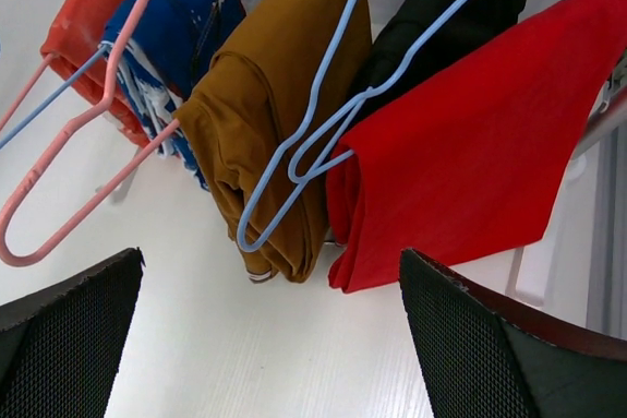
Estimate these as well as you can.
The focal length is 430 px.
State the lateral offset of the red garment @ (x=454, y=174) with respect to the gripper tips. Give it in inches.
5.1 inches right, roughly.

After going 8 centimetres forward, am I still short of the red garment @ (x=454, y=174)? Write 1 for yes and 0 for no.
1

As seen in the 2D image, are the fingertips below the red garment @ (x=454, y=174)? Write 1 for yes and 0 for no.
1.

